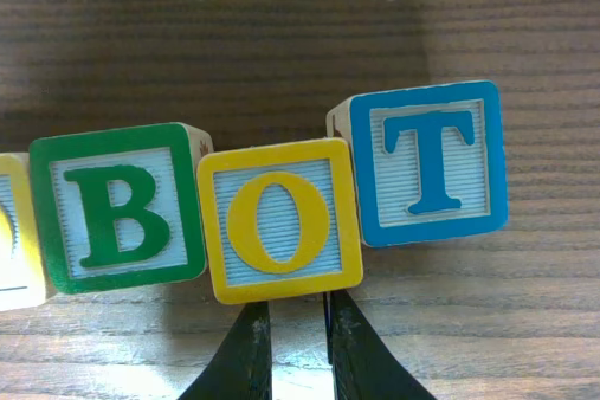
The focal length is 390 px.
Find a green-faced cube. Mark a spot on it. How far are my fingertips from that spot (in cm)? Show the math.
Where the fingertips would meet: at (290, 326), depth ≈ 9.5 cm
Green-faced cube: at (114, 187), depth ≈ 7.2 cm
Ahead = object depth - fingertip depth = 7.2 - 9.5 = -2.3 cm
Right of the fingertips ≈ -3.3 cm
Down from the fingertips ≈ -3.4 cm
Total distance = √(ahead² + right² + down²) = √((-2.3)² + (-3.3)² + (-3.4)²) = 5.3 cm
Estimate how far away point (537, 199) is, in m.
0.108
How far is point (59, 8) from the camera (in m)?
0.097
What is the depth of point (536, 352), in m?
0.112
